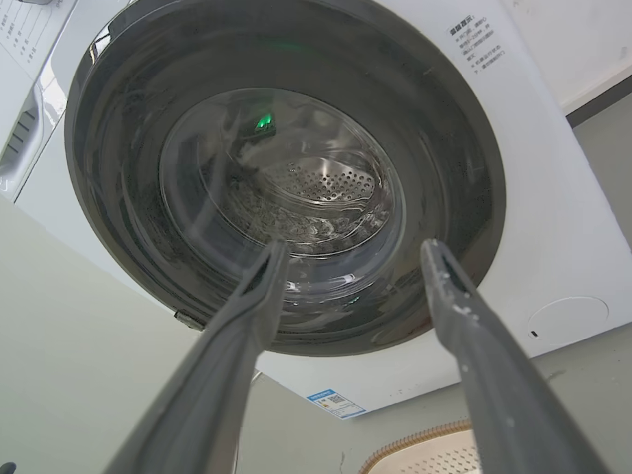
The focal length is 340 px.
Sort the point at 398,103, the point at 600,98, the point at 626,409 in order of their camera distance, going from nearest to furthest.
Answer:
1. the point at 398,103
2. the point at 626,409
3. the point at 600,98

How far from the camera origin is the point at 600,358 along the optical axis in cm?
46.7

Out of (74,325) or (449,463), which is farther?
(74,325)

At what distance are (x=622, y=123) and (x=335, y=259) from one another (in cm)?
78.9

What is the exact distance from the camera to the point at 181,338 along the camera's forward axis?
132.6 cm

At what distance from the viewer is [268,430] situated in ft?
3.201

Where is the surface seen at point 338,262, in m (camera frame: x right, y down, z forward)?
(0.033, 0.037, 0.496)

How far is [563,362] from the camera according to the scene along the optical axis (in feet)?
1.650

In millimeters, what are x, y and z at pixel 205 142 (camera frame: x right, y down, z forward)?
(-130, -112, 413)

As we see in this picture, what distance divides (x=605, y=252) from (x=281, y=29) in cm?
43.6

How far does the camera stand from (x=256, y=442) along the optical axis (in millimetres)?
984

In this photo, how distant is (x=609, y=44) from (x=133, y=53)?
988 mm

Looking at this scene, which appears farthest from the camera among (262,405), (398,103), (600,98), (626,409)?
(262,405)

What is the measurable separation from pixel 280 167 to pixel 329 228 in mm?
109

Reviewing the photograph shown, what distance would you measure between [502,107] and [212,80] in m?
0.275

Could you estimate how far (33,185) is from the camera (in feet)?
1.578

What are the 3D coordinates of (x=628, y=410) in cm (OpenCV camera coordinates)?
(41.5, 23.3, 40.2)

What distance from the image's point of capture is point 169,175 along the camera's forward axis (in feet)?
1.406

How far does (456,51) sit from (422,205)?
0.153m

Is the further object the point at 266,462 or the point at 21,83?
the point at 266,462

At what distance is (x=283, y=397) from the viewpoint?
1024mm

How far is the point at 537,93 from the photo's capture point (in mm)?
286

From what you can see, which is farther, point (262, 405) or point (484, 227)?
point (262, 405)
